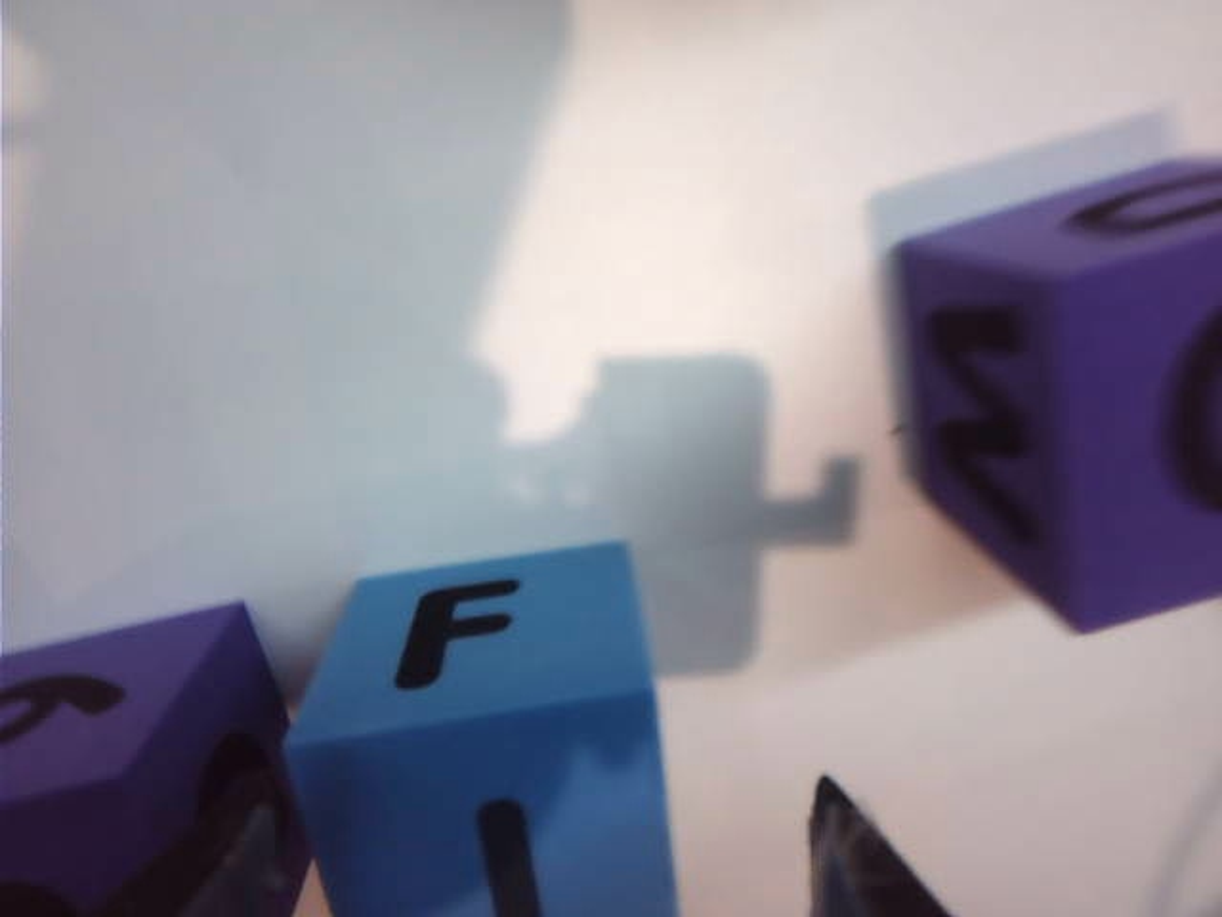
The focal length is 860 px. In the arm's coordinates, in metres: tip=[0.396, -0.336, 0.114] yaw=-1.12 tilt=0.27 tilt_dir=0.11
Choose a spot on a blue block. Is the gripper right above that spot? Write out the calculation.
Blue block: at (478, 749)
Where the gripper would land: (544, 690)
Error right in the image ~ -0.009 m
Error up in the image ~ -0.007 m
Image right, in the arm's axes = (cos(yaw), sin(yaw)) = (cos(-1.12), sin(-1.12)) = (0.436, -0.900)
Image up, in the arm's axes = (-sin(yaw), cos(yaw)) = (0.900, 0.436)
Move = error right * image right + error up * image up = -0.009 * (0.436, -0.900) + (-0.007) * (0.900, 0.436) = (-0.010, 0.005) m
Target = tip + move = (0.396, -0.336) + (-0.010, 0.005) = (0.386, -0.331) m
Distance to move = sqrt((-0.010)**2 + 0.005**2) = 0.011 m
Lined up (within 0.02 m)? 0.011 < 0.02, so yes
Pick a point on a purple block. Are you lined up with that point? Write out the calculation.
Purple block: at (1062, 314)
Where the gripper would land: (544, 690)
Error right in the image ~ 0.061 m
Error up in the image ~ 0.054 m
Image right, in the arm's axes = (cos(yaw), sin(yaw)) = (cos(-1.12), sin(-1.12)) = (0.436, -0.900)
Image up, in the arm's axes = (-sin(yaw), cos(yaw)) = (0.900, 0.436)
Move = error right * image right + error up * image up = 0.061 * (0.436, -0.900) + 0.054 * (0.900, 0.436) = (0.075, -0.031) m
Target = tip + move = (0.396, -0.336) + (0.075, -0.031) = (0.471, -0.367) m
Distance to move = sqrt(0.075**2 + (-0.031)**2) = 0.081 m
Lined up (within 0.02 m)? 0.081 >= 0.02, so no
